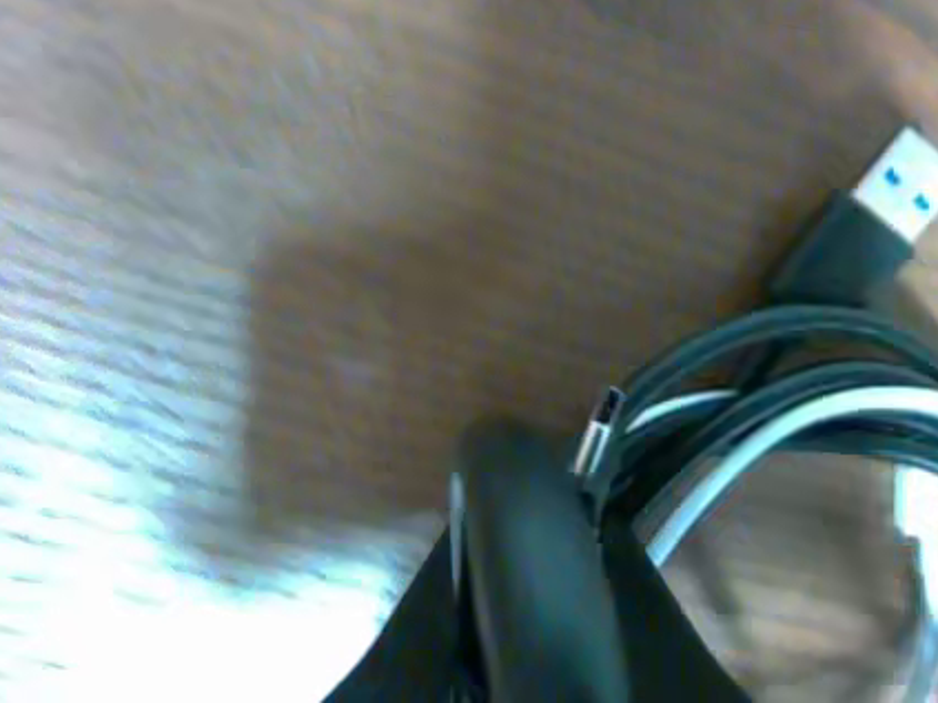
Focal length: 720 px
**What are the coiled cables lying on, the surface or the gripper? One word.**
Surface

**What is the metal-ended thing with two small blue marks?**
It is a USB plug on the end of a cable.

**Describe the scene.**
A blurry close-up shows a brown, wood-like surface with a bright glare at the lower left. Coiled dark and white cables lie on the right, with a metal plug pointing to the upper right. A dark gripper part reaches in from the bottom.

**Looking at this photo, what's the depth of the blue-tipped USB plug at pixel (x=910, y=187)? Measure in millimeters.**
Roughly 116 millimeters.

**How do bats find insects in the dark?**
Many bats use echolocation, making calls and listening for the echoes.

